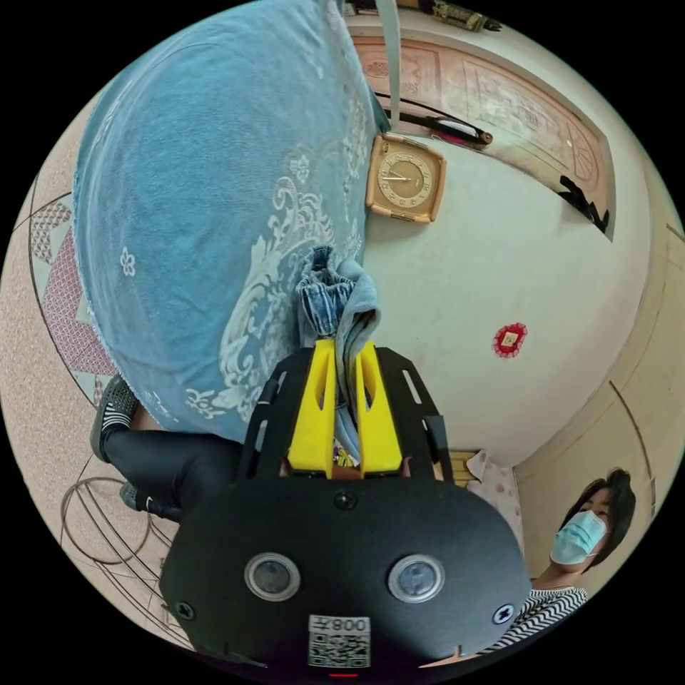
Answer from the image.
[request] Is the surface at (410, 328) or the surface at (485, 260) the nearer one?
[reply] From the camera's viewpoint, the closer of the surface at (410, 328) and the surface at (485, 260) is the surface at (485, 260).
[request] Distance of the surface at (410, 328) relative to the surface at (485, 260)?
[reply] Measured in 3D, the distance from the surface at (485, 260) to the surface at (410, 328) is 0.90 metres.
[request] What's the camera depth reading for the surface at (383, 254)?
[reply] From the lens, the surface at (383, 254) is about 1.50 metres away.
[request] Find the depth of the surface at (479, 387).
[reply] The distance between the lens and the surface at (479, 387) is 1.93 metres.
